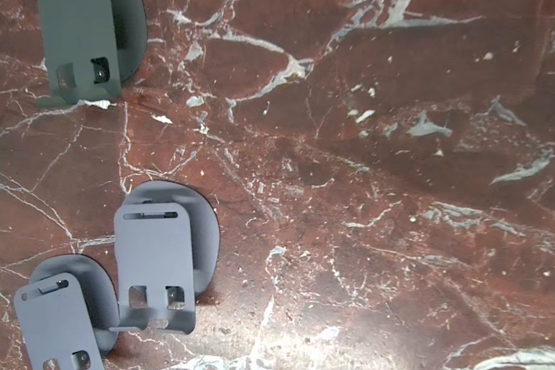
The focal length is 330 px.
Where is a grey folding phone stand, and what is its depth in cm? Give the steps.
Position in the image: (93, 19)
Edges: (43, 36), (146, 37)
Size in the image = sqrt((146 - 43)^2 + (37 - 36)^2) = 103 px
Actual size ≈ 7.2 cm
Depth = focal length * actual size / size in the image = 330 * 7.2 / 103 = 23.1 cm
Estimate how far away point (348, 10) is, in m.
0.215
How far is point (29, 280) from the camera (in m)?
0.273
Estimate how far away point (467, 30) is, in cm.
20.3
